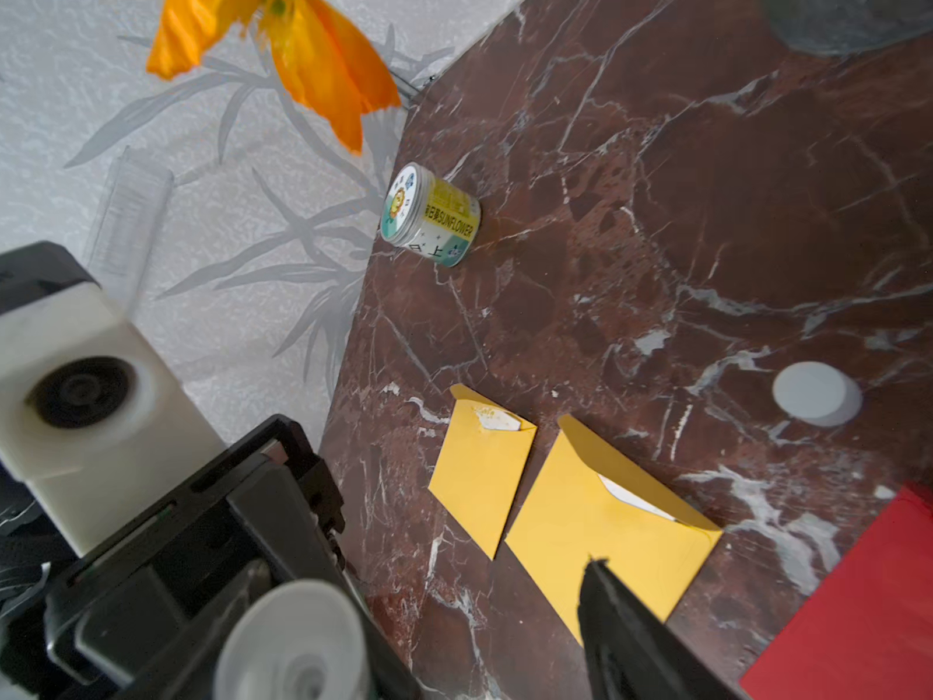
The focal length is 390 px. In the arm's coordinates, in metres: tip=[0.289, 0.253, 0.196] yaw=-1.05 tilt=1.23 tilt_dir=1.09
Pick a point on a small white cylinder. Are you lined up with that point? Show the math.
Small white cylinder: pixel (817, 395)
Going straight down, the gripper lands at: (756, 572)
Error right in the image ≈ 0.050 m
Error up in the image ≈ 0.063 m
Image right, in the arm's axes = (cos(yaw), sin(yaw)) = (cos(-1.05), sin(-1.05)) = (0.498, -0.867)
Image up, in the arm's axes = (-sin(yaw), cos(yaw)) = (0.867, 0.498)
Move = error right × image right + error up × image up = 0.050 × (0.498, -0.867) + 0.063 × (0.867, 0.498) = (0.080, -0.012) m
Goal = tip + move = (0.289, 0.253) + (0.080, -0.012) = (0.369, 0.241) m
Distance to move = √(0.080² + (-0.012)²) = 0.081 m
Lined up (within 0.02 m)? 0.081 ≥ 0.02, so no
